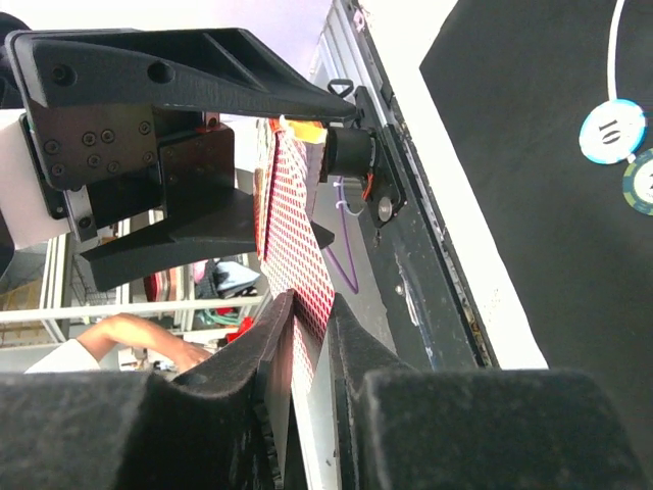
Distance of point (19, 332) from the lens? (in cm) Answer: 200.1
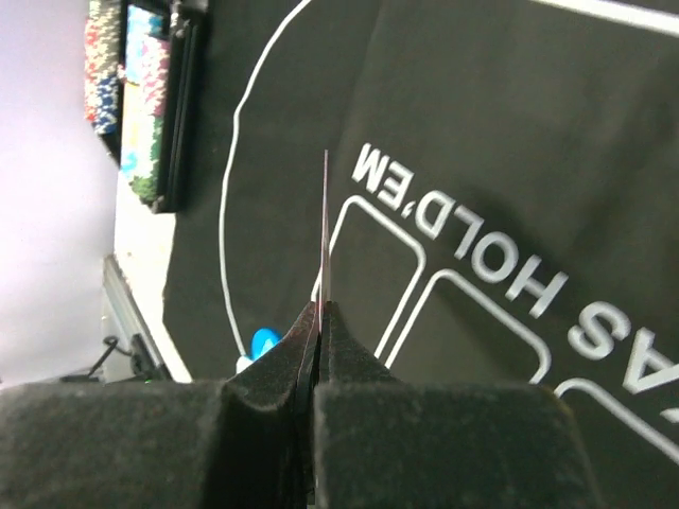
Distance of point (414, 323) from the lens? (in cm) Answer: 23.7
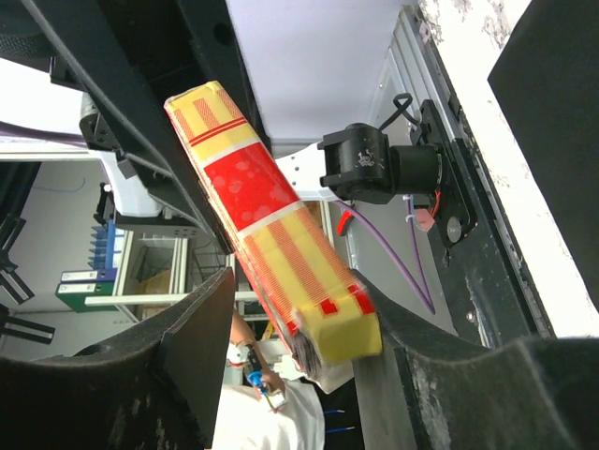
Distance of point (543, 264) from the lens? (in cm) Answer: 30.4
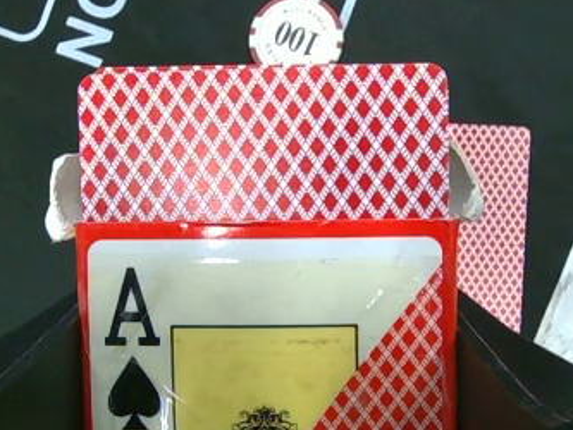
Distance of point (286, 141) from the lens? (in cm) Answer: 11.3
